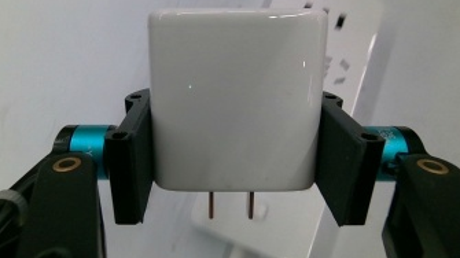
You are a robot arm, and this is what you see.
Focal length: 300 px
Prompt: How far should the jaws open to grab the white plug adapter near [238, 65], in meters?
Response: 0.048 m

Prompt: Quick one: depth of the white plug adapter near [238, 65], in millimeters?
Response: 82 mm

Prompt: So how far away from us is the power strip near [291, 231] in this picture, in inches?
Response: 8.0 in

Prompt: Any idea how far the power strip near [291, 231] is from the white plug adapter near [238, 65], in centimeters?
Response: 16.3 cm

